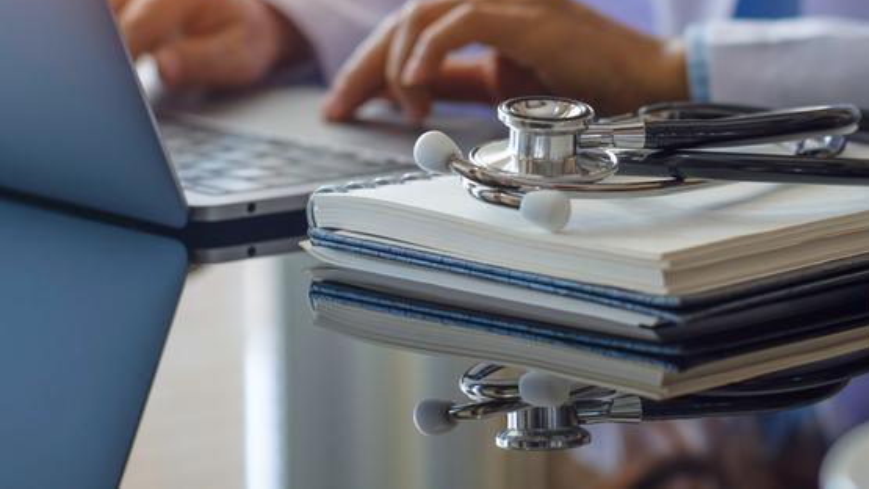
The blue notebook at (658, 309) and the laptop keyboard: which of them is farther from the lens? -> the laptop keyboard
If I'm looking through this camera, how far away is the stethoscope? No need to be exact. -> 77 cm
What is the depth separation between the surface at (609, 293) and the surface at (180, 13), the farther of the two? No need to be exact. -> 62 cm
